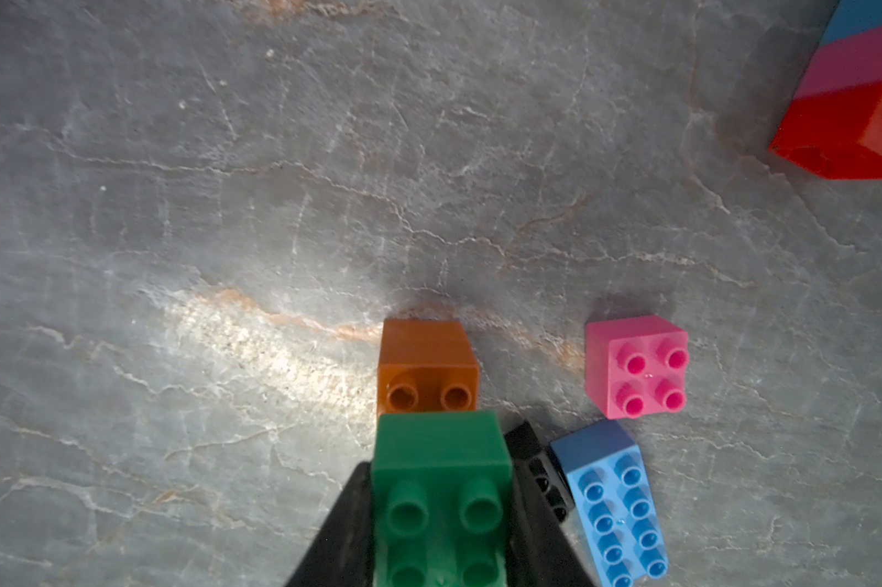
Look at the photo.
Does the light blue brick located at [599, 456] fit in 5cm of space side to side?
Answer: Yep
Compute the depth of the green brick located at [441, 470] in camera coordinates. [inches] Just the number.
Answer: 3.1
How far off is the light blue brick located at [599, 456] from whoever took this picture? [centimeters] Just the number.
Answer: 15.3
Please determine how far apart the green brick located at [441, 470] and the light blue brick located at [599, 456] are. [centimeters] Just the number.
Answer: 10.3
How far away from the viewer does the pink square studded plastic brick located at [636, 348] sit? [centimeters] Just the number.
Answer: 14.0
